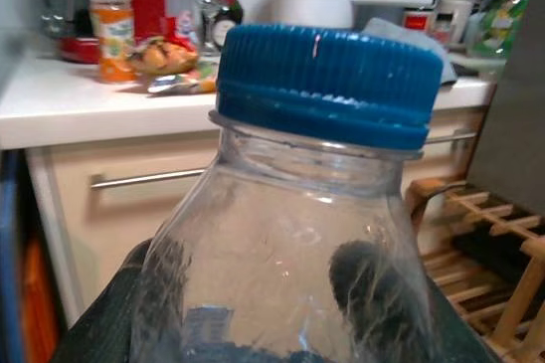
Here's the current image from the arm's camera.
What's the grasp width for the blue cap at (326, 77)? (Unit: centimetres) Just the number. 1.5
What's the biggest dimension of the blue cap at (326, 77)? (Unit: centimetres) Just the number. 3.5
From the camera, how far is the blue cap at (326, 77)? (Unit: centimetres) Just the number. 5.9
